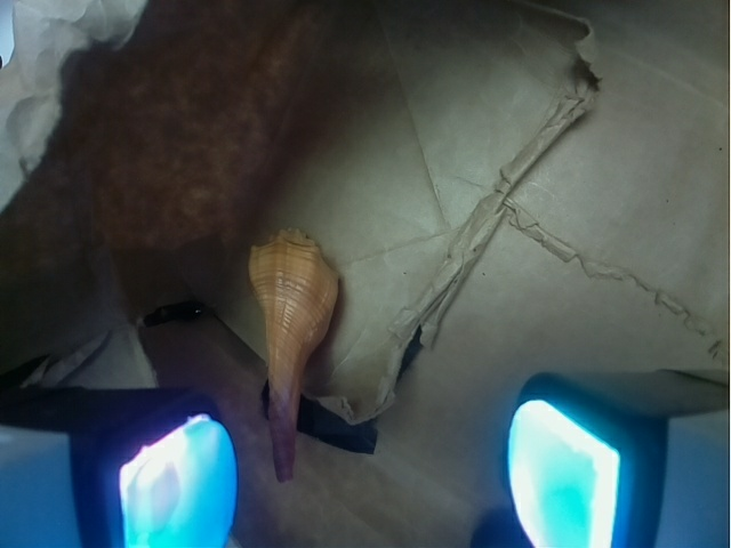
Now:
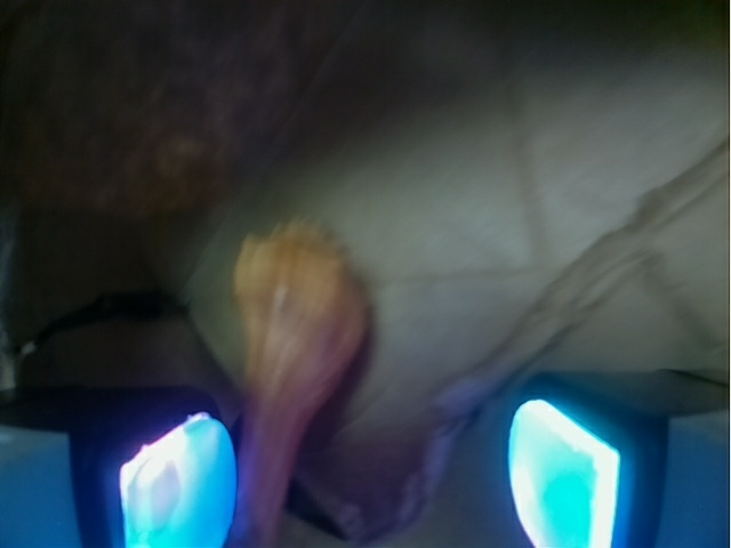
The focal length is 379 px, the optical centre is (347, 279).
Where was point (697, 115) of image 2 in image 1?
[529, 109]
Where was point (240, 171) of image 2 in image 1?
[239, 204]
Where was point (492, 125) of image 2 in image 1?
[398, 144]
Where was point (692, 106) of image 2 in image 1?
[525, 104]
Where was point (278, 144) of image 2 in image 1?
[262, 181]
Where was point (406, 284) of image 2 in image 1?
[363, 259]
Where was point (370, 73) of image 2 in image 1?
[315, 123]
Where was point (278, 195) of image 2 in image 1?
[268, 216]
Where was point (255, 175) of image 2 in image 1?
[250, 205]
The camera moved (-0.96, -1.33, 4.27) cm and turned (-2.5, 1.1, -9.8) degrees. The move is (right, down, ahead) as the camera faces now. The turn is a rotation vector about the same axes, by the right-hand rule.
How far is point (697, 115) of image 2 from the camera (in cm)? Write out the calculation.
In image 1: (529, 109)
Lens distortion: too large to triangulate
Depth by eye ≈ 6.9 cm
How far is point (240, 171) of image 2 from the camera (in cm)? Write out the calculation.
In image 1: (239, 204)
Lens distortion: small
Corrected for the turn = (239, 204) rotated by (2.5, -1.1, 9.8) degrees = (246, 168)
Disparity in x = 246 − 240 = 6 px, too small to triangulate
Depth by eye ≈ 10.5 cm
